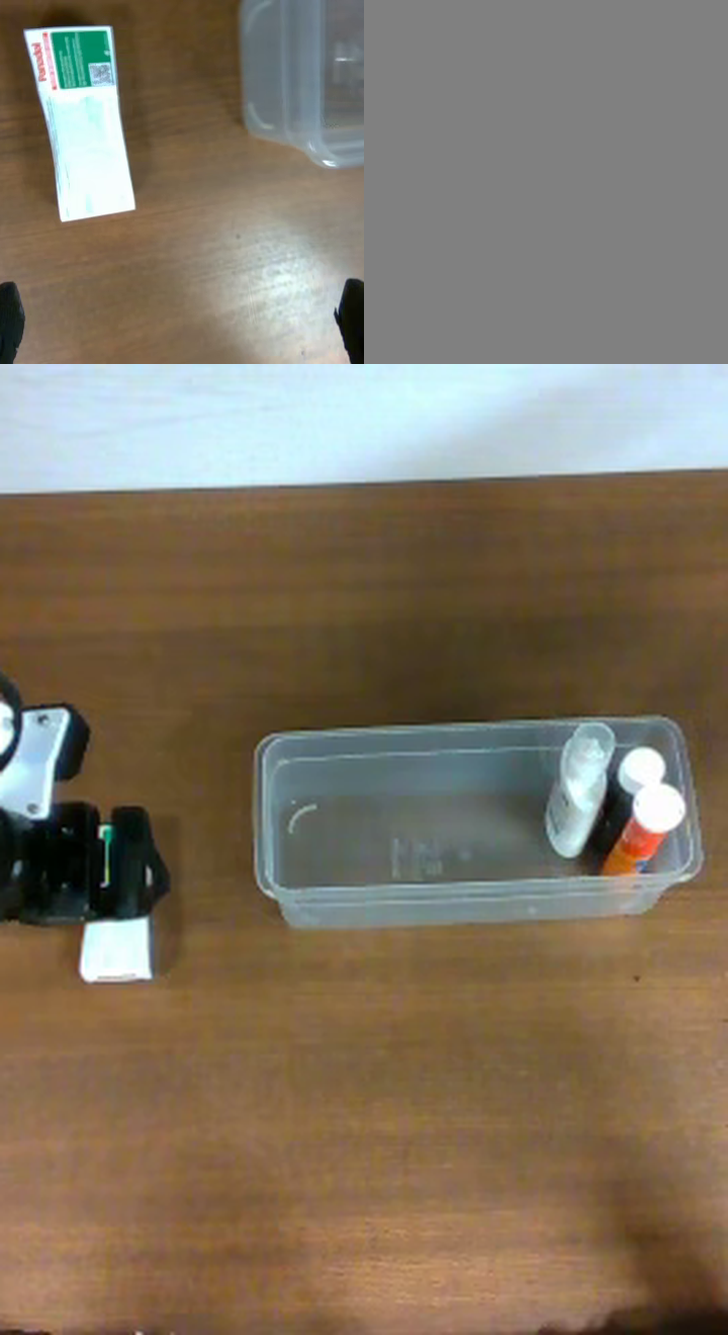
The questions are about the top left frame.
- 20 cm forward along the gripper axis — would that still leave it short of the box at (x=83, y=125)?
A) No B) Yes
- A) No
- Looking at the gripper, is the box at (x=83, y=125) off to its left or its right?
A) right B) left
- B) left
